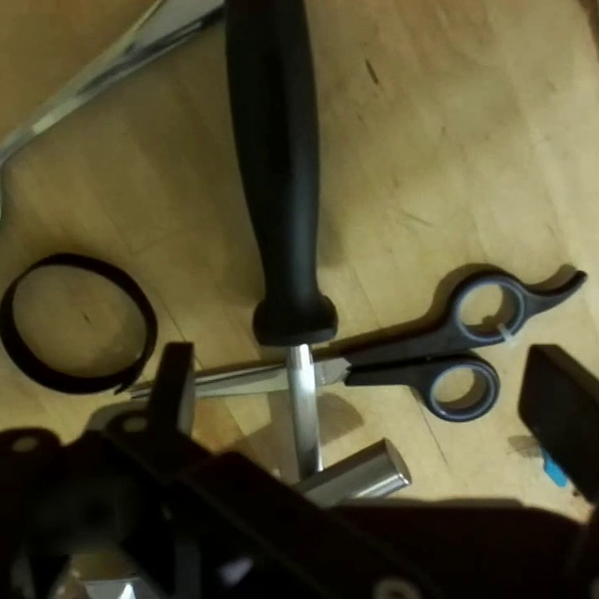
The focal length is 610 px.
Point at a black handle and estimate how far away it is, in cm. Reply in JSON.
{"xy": [270, 56], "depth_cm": 17.1}
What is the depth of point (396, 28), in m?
0.192
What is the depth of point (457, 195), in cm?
20.9
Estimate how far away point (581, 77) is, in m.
0.193
